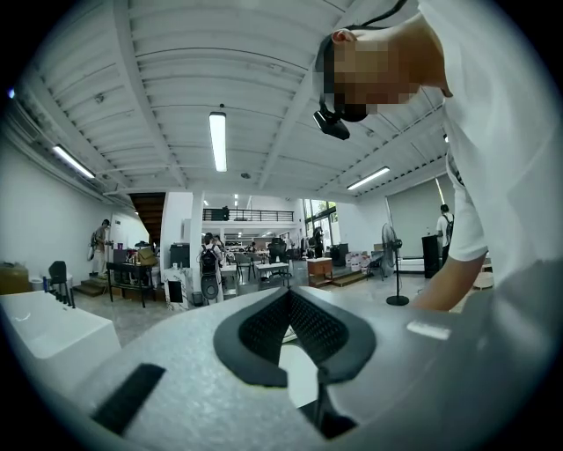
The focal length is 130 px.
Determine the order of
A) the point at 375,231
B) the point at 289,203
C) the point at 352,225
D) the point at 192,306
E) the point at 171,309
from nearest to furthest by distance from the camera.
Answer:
the point at 171,309 → the point at 192,306 → the point at 375,231 → the point at 352,225 → the point at 289,203

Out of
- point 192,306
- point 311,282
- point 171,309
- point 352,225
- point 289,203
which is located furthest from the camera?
point 289,203

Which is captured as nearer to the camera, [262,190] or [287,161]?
[287,161]

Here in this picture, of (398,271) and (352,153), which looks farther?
(352,153)

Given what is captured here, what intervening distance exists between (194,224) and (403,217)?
6.007 meters

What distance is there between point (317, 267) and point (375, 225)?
8.961 feet

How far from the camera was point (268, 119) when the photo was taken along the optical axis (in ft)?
5.201

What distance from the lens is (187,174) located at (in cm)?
266.2

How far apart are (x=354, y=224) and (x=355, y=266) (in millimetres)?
1677

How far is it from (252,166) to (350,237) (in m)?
4.441

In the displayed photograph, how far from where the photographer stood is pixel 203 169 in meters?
2.580

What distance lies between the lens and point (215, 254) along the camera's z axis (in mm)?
2342

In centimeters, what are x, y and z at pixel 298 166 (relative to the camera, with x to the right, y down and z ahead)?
(32.3, -129.4, 285.5)

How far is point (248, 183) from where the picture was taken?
11.394 ft

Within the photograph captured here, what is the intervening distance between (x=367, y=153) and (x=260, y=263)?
3954 mm

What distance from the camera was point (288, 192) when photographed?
12.658ft

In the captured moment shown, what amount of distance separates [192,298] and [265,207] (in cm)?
409.3

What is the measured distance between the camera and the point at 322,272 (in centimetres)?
336.1

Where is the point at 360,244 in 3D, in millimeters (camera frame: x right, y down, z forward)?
(2916, 783, 4676)

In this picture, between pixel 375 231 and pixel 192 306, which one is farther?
pixel 375 231

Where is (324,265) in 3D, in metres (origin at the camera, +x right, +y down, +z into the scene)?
(1.070, 1.117, 3.405)

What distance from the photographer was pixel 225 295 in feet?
8.435

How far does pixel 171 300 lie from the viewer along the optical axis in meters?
1.886
